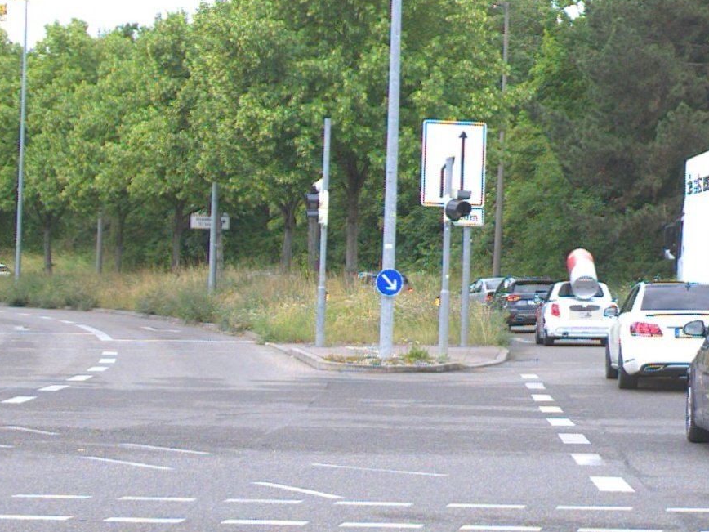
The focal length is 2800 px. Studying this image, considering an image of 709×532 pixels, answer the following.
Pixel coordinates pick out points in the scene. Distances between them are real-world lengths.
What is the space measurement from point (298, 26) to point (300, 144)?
256 cm

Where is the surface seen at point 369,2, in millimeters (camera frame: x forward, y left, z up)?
(62677, -332, 5860)

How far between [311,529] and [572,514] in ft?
6.72

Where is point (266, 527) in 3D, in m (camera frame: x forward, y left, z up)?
(16.14, 0.50, -1.49)

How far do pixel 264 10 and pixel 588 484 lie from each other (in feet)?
148

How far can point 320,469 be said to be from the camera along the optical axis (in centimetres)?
2142

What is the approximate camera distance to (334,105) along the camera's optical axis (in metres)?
61.1

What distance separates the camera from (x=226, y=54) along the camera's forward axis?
230ft

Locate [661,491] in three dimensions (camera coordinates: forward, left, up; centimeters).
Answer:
(1932, -212, -155)

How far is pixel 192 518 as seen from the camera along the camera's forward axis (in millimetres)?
16656

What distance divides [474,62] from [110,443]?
38.4 metres

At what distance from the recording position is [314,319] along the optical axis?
54.8 m

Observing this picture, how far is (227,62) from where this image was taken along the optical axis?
2759 inches

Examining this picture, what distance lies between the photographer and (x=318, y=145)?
61.4m

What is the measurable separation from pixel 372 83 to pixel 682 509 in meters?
43.5

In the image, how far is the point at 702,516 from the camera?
17169 mm

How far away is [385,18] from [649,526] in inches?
1858

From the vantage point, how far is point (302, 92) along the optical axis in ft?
202
